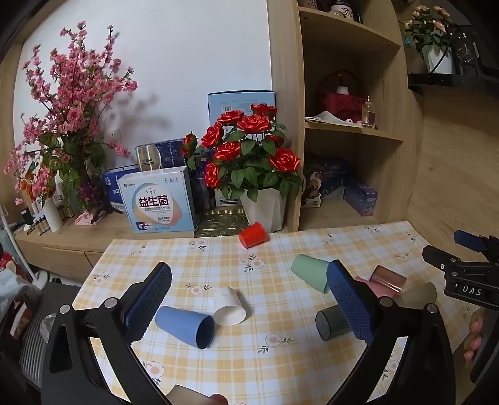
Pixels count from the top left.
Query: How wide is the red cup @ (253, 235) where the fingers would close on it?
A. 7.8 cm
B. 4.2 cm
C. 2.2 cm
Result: A. 7.8 cm
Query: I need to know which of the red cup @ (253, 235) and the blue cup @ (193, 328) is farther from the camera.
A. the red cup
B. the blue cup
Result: A. the red cup
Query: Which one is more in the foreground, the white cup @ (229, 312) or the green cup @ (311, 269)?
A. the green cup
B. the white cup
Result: B. the white cup
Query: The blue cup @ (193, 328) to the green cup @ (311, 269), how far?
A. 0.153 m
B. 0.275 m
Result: B. 0.275 m
